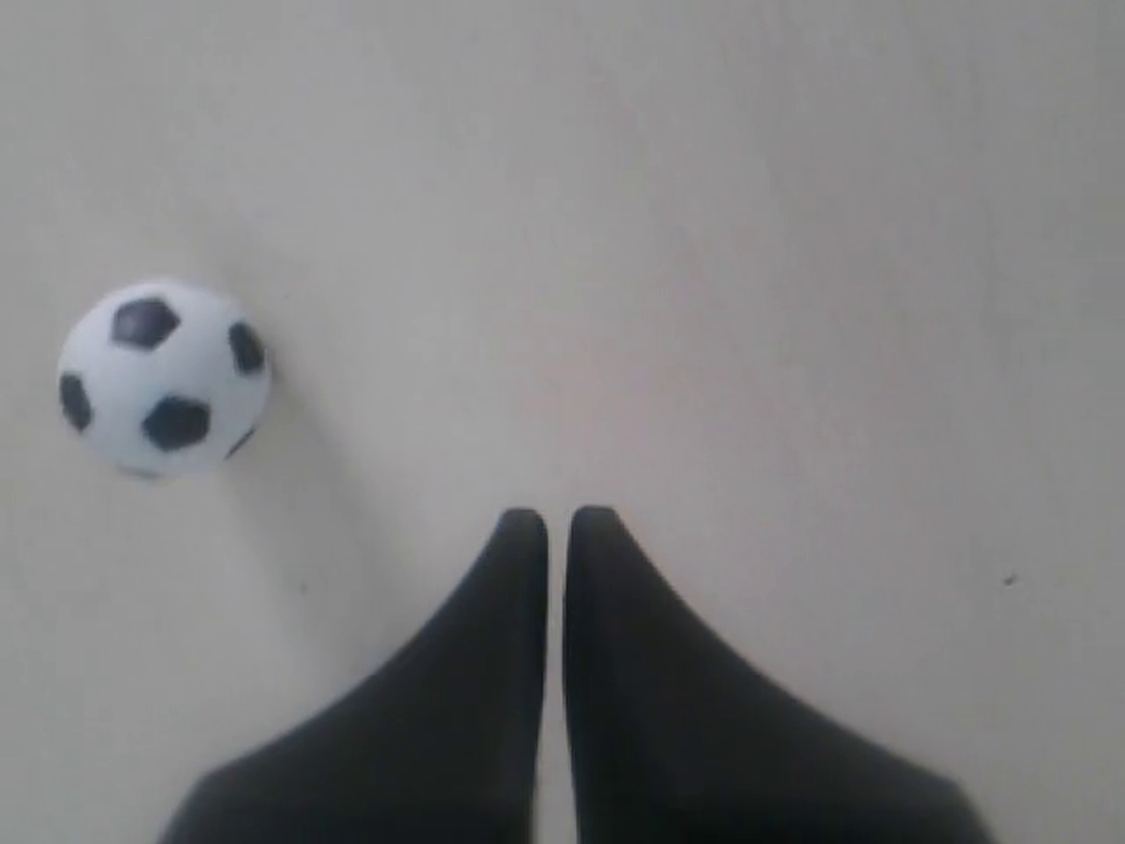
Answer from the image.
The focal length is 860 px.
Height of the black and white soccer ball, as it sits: 3.4 centimetres
